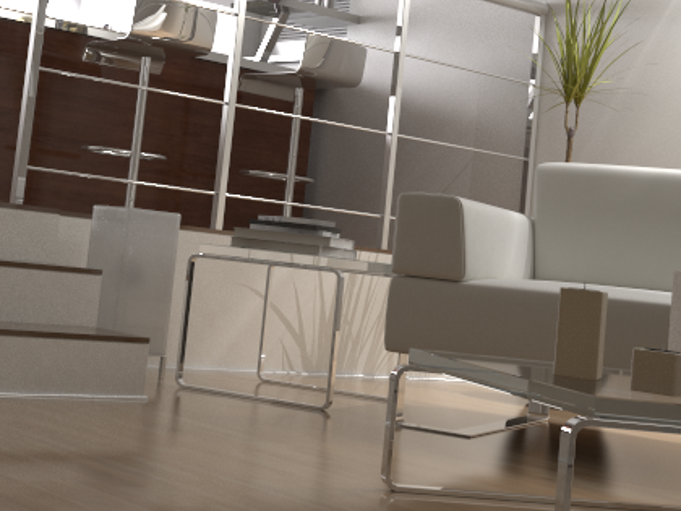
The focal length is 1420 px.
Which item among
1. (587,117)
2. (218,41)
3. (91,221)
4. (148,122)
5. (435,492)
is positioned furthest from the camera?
(218,41)

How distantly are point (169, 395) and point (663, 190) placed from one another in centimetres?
144

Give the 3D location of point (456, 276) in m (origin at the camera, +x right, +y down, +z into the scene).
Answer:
(0.27, 0.05, 3.47)

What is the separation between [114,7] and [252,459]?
5.71 m

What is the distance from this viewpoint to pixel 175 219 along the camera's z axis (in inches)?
163

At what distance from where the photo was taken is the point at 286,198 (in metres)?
5.96

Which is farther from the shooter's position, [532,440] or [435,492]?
[532,440]

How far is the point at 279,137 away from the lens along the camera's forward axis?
645 cm

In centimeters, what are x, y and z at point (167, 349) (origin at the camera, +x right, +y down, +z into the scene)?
(-55, 30, 454)

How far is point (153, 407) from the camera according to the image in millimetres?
3407

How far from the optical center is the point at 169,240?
4.12 metres

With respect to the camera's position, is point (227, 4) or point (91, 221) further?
point (227, 4)

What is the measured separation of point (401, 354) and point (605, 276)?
65 cm

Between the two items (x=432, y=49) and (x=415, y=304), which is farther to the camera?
(x=432, y=49)

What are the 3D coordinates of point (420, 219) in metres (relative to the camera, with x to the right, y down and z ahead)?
(0.19, -0.09, 3.50)

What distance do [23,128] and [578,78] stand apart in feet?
6.25

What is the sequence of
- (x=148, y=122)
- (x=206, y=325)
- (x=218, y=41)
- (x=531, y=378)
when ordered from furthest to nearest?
(x=218, y=41) → (x=148, y=122) → (x=206, y=325) → (x=531, y=378)

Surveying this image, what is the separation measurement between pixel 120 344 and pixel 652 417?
1816 mm

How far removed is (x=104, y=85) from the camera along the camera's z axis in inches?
228

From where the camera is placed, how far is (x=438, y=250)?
348cm

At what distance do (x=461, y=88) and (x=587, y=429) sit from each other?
7.20ft

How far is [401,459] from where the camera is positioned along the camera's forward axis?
3022mm

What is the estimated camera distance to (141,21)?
5.20 metres
